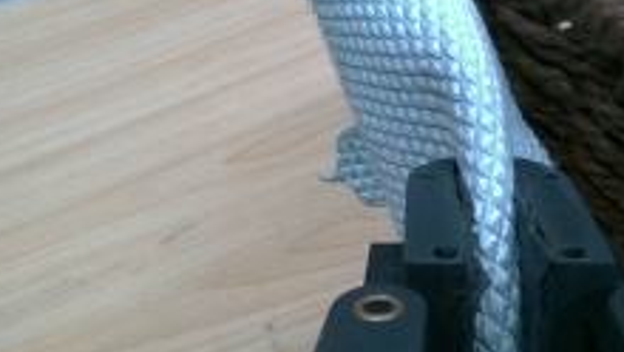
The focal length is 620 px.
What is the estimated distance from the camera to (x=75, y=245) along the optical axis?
0.255 metres

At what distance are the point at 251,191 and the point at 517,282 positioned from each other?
0.592 feet

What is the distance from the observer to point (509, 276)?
0.084 meters

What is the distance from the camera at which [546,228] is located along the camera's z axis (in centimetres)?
7.8

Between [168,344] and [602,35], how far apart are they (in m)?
0.173

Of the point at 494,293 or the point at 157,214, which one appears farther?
the point at 157,214

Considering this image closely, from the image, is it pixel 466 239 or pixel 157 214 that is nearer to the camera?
pixel 466 239

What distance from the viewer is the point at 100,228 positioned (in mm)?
257

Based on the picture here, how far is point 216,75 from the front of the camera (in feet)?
1.004

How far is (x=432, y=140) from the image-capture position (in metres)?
0.110

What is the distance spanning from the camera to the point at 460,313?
75 millimetres

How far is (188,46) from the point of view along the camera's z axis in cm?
32.5

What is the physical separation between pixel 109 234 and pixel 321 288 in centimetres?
9.0

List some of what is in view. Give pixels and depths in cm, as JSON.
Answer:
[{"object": "folded pale-blue cloth", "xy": [415, 78], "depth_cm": 10.5}]

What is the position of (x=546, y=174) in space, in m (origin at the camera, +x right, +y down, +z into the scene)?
(0.036, 0.000, 0.092)

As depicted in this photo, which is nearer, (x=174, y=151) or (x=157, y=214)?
(x=157, y=214)

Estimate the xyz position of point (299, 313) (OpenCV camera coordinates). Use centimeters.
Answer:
(-0.4, 4.8, 21.7)

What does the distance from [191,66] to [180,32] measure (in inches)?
1.18
